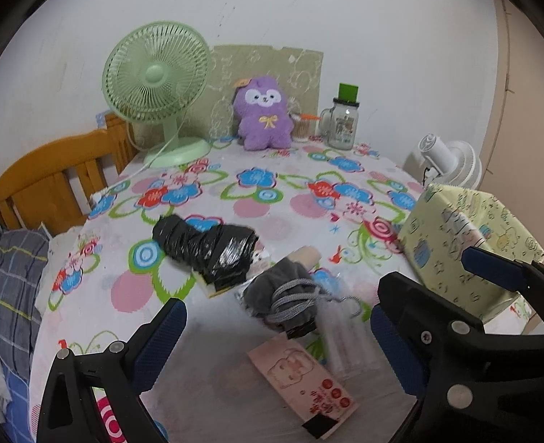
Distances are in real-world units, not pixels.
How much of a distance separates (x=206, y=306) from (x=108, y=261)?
15.6 cm

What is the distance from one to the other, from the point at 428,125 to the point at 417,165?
19.4 centimetres

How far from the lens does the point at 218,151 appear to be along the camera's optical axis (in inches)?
20.40

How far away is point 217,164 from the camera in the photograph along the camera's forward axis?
45.2 cm

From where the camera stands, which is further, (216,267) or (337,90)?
(337,90)

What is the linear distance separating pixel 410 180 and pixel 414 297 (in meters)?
0.494

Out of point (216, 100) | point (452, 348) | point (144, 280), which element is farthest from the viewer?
point (216, 100)

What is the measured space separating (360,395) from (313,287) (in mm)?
102

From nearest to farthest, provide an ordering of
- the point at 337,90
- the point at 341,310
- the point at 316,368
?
the point at 316,368 → the point at 341,310 → the point at 337,90

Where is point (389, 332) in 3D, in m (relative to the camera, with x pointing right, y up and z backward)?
(0.049, -0.045, -0.075)

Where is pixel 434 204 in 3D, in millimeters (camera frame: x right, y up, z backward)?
(176, 21, -195)

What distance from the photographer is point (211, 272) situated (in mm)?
169

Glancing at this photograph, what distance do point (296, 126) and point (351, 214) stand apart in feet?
1.162

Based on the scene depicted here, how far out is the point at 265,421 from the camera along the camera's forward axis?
113 mm

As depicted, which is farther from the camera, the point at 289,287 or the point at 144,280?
the point at 144,280

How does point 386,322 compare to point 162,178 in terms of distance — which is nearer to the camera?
point 386,322

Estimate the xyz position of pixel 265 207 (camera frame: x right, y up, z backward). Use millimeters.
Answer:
(-10, 21, -328)

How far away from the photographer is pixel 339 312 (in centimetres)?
17.4

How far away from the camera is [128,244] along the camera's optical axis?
0.832 ft

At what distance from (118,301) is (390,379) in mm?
275

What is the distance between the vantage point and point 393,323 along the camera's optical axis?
0.074 meters

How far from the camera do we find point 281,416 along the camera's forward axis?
0.382 ft

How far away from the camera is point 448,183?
629 mm
